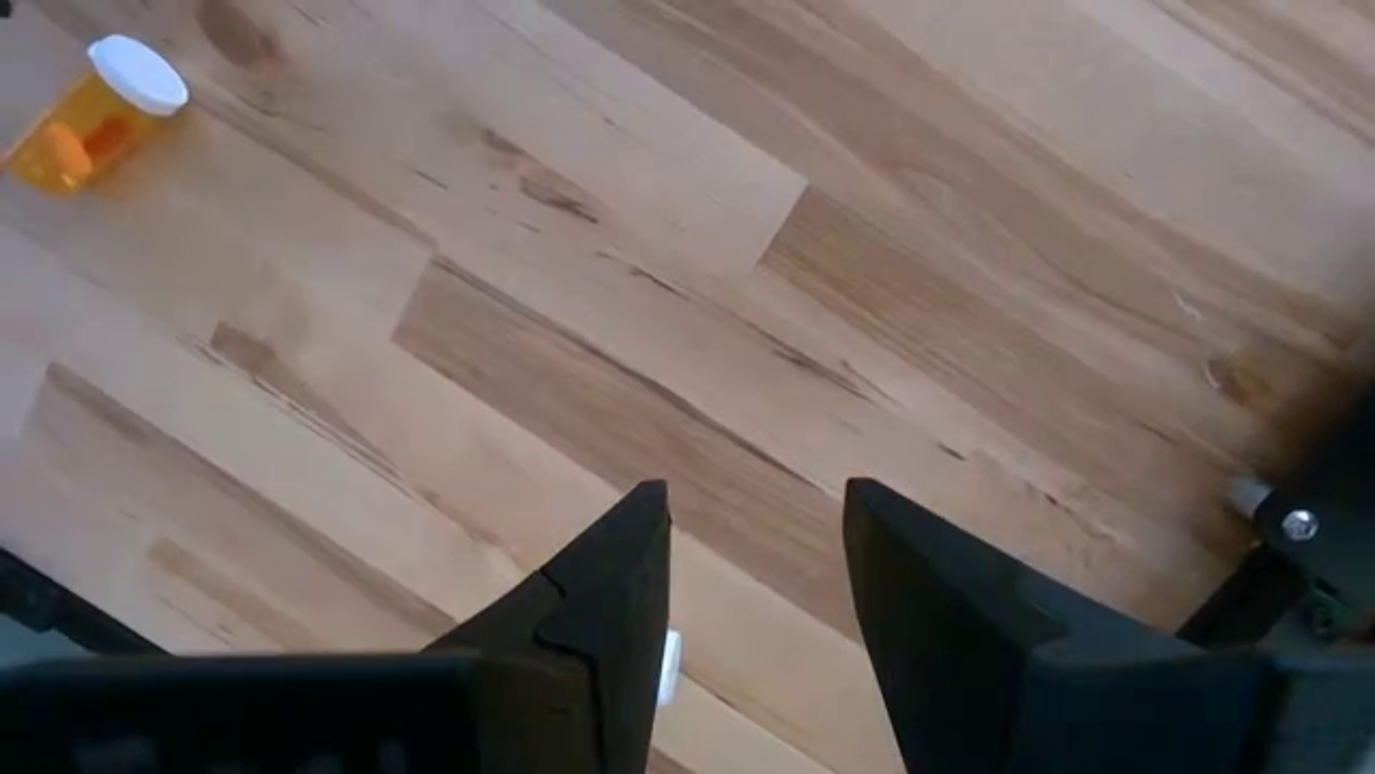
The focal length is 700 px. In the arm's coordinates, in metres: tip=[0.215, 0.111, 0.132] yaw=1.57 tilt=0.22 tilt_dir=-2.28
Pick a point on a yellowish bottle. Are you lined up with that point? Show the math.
Yellowish bottle: pixel (125, 95)
Spot straight below the gripper: (799, 356)
Error right in the image ≈ -0.231 m
Error up in the image ≈ 0.089 m
Image right, in the arm's axes = (cos(yaw), sin(yaw)) = (cos(1.57), sin(1.57)) = (0.001, 1.000)
Image up, in the arm's axes = (-sin(yaw), cos(yaw)) = (-1.000, 0.001)
Move = error right × image right + error up × image up = -0.231 × (0.001, 1.000) + 0.089 × (-1.000, 0.001) = (-0.089, -0.231) m
Goal = tip + move = (0.215, 0.111) + (-0.089, -0.231) = (0.126, -0.120) m
Distance to move = √((-0.089)² + (-0.231)²) = 0.248 m
Lined up (within 0.02 m)? 0.248 ≥ 0.02, so no
